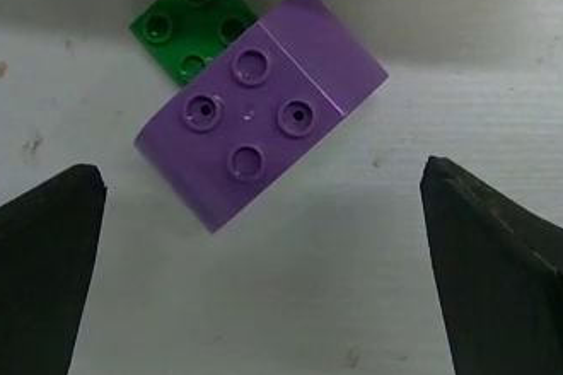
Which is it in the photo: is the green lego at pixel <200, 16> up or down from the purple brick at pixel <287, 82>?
up
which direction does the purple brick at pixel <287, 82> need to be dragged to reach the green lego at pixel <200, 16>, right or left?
left
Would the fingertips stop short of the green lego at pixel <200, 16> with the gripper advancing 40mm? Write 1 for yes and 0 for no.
1
